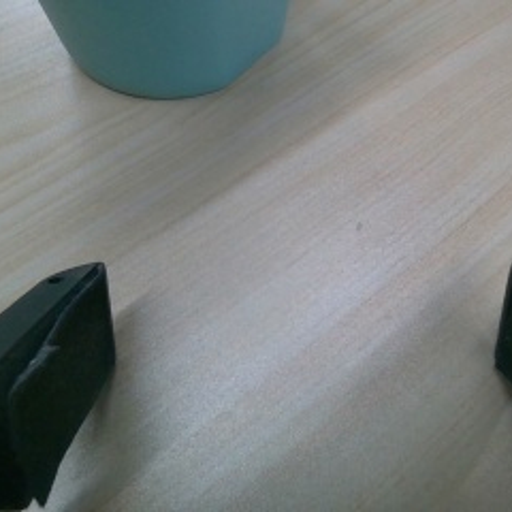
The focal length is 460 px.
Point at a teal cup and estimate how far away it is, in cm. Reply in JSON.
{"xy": [161, 48], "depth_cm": 12.6}
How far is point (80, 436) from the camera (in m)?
0.097
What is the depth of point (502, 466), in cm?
9.6
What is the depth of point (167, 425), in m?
0.099
